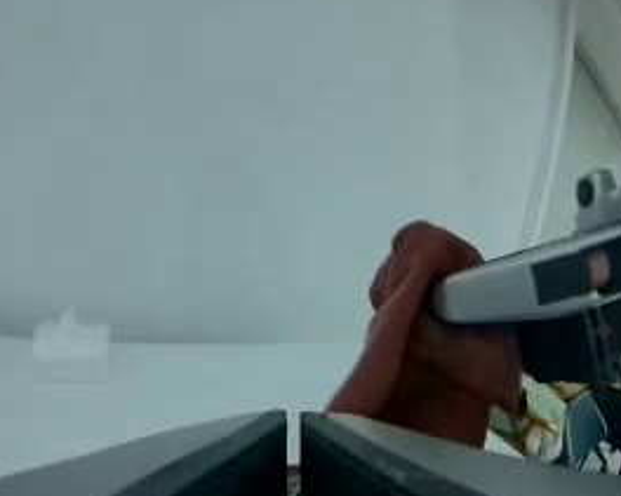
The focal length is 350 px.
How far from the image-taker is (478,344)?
16.7 cm

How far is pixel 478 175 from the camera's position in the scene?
1.087 meters

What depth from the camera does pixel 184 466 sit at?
0.221ft

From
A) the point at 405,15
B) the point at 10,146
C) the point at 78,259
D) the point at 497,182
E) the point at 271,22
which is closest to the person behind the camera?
the point at 10,146

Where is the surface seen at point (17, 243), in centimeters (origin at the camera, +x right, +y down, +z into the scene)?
(-47.1, -0.7, 46.7)

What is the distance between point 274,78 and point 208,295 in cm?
43.9

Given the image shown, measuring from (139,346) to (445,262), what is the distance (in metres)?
0.517

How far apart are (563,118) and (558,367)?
1637 millimetres

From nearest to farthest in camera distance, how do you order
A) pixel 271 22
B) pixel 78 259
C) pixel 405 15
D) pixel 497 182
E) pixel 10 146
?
pixel 10 146 → pixel 78 259 → pixel 271 22 → pixel 405 15 → pixel 497 182

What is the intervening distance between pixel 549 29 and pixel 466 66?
74.4 centimetres

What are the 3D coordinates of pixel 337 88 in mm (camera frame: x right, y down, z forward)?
(61, -341, 719)

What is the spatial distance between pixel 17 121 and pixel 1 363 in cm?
36.4

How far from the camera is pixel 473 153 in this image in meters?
1.048

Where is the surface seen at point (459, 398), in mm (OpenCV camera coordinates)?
(78, 78, 170)

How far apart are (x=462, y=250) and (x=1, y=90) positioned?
0.636 meters

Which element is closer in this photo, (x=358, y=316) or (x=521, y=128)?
(x=358, y=316)

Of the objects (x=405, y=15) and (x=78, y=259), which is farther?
(x=405, y=15)

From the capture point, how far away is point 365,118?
77.8 cm

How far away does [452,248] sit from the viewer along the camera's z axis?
7.03 inches

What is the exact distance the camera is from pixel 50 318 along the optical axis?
51.7 cm

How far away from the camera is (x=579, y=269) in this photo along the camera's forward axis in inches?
5.54

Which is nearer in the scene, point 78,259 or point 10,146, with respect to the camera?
point 10,146

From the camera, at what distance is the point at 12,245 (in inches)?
18.24
